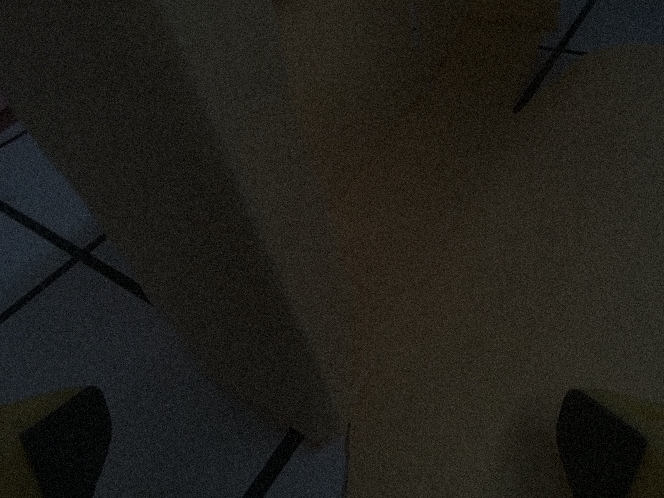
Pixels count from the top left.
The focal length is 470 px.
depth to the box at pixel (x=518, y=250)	14 centimeters
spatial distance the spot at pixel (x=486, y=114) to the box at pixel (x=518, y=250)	7 centimeters
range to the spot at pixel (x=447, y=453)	10 centimeters
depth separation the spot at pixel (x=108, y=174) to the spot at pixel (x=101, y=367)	6 centimeters
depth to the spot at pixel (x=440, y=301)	13 centimeters
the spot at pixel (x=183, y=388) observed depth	12 centimeters
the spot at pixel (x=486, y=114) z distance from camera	18 centimeters
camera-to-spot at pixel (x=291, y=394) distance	9 centimeters
